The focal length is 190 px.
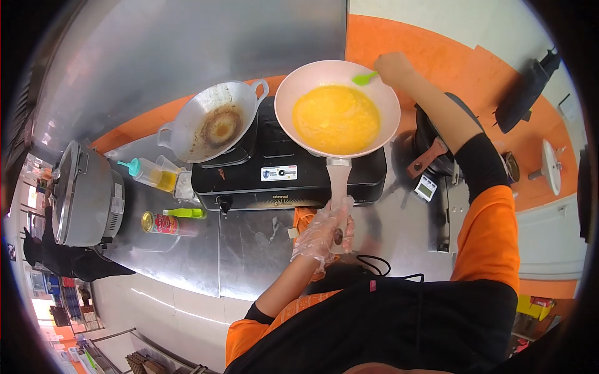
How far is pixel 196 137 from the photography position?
20.57 inches

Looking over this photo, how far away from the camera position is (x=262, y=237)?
0.587 meters

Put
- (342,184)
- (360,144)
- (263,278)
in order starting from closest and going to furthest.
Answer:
(342,184) < (360,144) < (263,278)

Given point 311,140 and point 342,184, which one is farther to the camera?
point 311,140

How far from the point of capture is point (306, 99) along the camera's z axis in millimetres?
495

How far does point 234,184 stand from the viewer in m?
0.525

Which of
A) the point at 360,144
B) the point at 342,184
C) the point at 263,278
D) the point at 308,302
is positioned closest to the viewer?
the point at 308,302

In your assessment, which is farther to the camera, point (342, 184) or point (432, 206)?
point (432, 206)

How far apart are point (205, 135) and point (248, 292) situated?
1.693 feet

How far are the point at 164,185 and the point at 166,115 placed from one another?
0.477m

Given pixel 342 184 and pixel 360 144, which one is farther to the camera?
pixel 360 144

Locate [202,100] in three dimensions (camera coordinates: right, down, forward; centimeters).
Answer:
(-31.5, -30.2, 51.6)

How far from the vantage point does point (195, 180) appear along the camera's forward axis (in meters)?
0.547

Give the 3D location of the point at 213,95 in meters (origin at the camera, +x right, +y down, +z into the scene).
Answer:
(-0.278, -0.318, 0.522)

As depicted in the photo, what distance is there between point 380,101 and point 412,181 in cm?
31.0

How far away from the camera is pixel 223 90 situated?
1.676 ft

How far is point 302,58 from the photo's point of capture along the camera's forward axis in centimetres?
58.4

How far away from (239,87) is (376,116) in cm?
40.3

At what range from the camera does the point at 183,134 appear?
0.498m

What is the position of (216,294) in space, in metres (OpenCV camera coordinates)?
(-0.292, 0.354, 0.563)

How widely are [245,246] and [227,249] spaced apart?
67mm

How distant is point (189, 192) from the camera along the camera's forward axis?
0.608m

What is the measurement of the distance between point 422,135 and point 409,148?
0.458 feet
